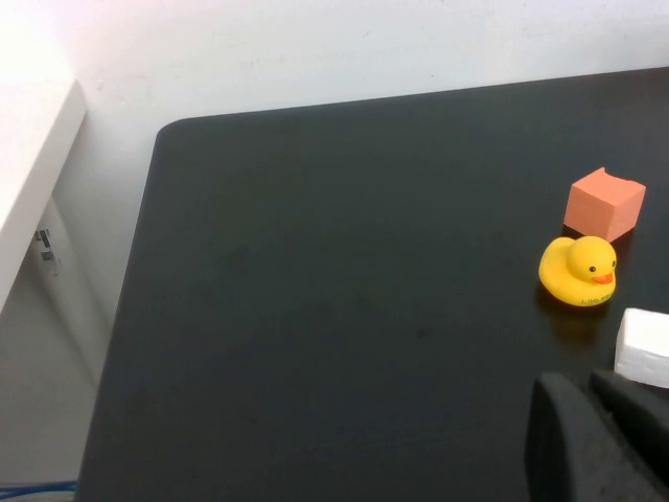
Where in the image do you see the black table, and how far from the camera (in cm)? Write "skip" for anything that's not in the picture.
345,304, 44.4 centimetres

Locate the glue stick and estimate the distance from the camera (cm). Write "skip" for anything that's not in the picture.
skip

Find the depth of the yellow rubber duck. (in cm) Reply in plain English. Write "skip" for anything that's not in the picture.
41.7 centimetres, roughly.

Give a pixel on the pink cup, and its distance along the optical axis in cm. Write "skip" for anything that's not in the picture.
skip

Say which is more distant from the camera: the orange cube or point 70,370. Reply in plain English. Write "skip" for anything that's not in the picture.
That would be point 70,370.

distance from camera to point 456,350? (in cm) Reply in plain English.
40.4 centimetres, roughly.

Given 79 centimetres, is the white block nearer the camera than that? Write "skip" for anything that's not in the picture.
yes

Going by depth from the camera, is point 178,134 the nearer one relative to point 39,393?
yes

